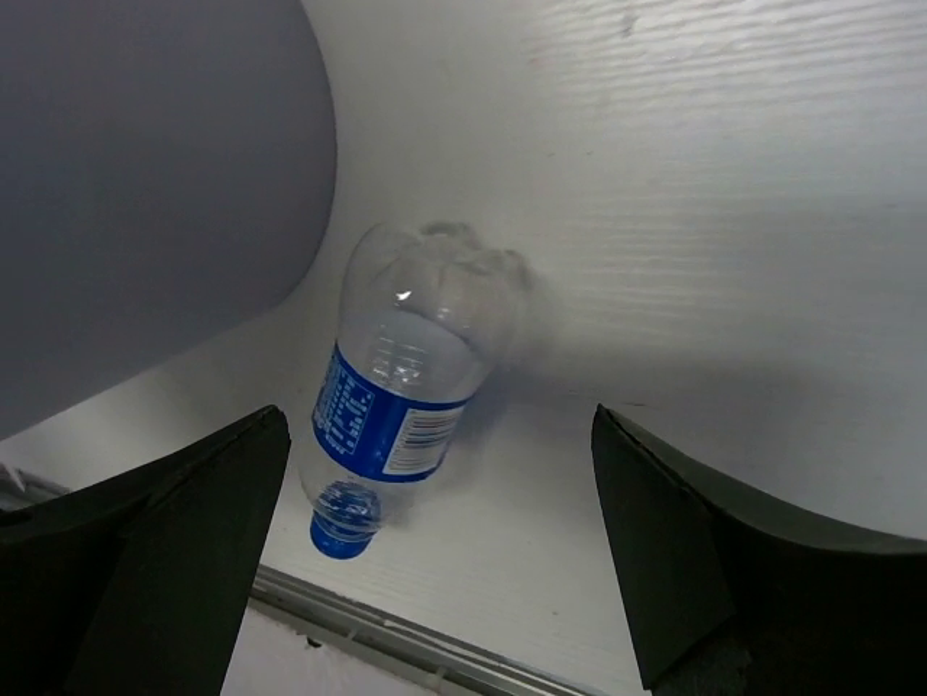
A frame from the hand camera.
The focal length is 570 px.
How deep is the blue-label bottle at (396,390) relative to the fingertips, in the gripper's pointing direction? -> 29 millimeters.
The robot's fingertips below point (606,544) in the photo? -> No.
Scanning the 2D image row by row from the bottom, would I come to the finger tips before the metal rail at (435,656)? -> No.
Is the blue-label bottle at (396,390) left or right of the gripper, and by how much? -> Left 16 millimeters.
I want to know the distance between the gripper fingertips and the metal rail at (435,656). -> 223 millimeters.
